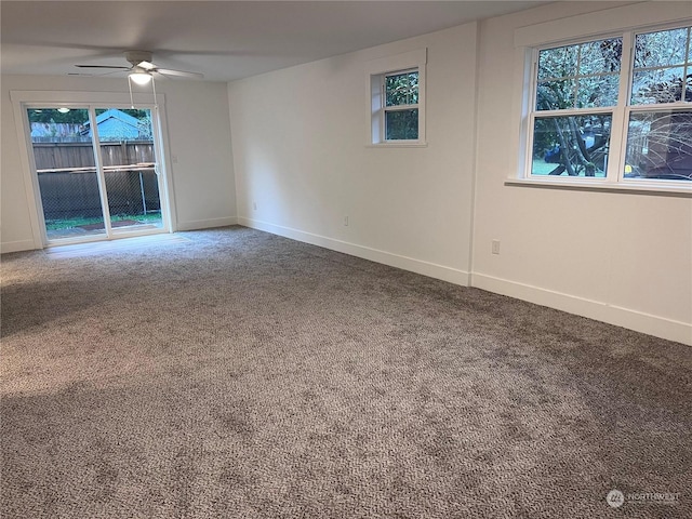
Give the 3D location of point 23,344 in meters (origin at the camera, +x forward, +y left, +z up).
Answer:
(3.44, 2.32, -0.61)

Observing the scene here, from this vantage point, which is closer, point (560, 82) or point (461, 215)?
point (560, 82)

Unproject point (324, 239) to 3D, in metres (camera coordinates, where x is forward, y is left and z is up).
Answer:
(6.35, 0.28, 0.27)

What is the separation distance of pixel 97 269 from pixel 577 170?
506cm

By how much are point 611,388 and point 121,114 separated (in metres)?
7.21

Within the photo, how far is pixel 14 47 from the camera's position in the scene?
450 cm

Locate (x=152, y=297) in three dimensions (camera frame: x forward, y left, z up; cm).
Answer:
(444, 179, -36)

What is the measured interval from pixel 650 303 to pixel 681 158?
99 cm

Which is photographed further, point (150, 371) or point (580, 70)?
point (580, 70)

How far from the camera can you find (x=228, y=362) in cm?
308

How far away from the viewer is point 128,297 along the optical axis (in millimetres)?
4461

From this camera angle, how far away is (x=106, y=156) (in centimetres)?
714

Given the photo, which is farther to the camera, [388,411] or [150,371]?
[150,371]

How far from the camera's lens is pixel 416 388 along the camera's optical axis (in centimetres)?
271

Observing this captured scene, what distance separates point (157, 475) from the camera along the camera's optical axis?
2.03 meters

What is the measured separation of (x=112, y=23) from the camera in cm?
375

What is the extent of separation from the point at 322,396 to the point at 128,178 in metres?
6.10

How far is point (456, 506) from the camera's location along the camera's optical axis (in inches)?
71.7

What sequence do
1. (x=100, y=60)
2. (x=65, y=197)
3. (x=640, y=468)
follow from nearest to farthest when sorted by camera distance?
(x=640, y=468), (x=100, y=60), (x=65, y=197)

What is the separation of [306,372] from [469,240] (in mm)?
2248

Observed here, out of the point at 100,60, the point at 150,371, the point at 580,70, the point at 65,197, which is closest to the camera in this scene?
the point at 150,371

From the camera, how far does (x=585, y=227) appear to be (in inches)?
142

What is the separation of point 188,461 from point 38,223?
595 centimetres
